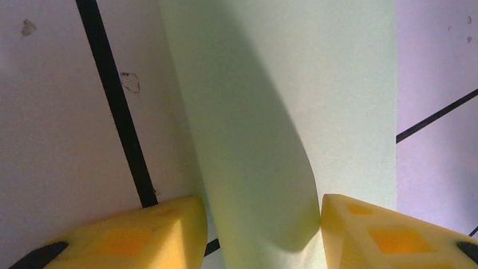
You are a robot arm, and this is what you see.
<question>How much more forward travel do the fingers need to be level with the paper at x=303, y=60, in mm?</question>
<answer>24 mm</answer>
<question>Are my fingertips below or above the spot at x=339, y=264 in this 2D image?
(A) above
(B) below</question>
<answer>(A) above</answer>
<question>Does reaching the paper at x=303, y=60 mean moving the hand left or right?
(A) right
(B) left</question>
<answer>(A) right</answer>
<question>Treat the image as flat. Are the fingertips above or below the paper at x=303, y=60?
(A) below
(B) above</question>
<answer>(A) below</answer>
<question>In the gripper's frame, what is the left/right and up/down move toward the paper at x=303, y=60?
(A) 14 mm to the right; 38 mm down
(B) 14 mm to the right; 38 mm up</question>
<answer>(B) 14 mm to the right; 38 mm up</answer>
